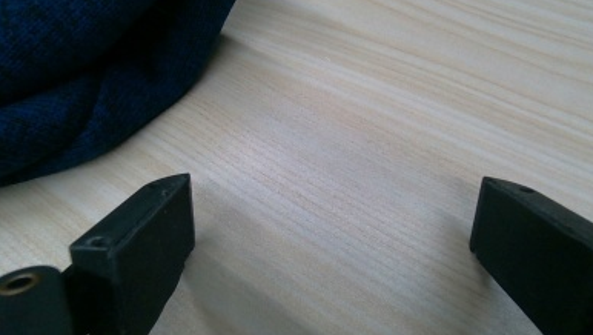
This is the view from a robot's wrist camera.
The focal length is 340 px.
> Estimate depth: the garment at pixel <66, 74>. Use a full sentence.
Seen from the camera, the garment at pixel <66, 74> lies at a depth of 112 mm.
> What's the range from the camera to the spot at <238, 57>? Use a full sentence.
The depth of the spot at <238, 57> is 140 mm.
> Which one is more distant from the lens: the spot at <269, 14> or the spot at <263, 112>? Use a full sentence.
In this photo, of the spot at <269, 14> and the spot at <263, 112>, the more distant one is the spot at <269, 14>.
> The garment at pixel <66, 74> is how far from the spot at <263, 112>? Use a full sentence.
The spot at <263, 112> and the garment at pixel <66, 74> are 67 mm apart.
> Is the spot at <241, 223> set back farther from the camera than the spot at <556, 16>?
No.
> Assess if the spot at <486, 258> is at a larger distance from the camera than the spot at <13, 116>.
No.
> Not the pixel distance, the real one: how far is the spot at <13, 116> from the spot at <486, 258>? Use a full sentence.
As the crow flies, the spot at <13, 116> to the spot at <486, 258> is 145 mm.
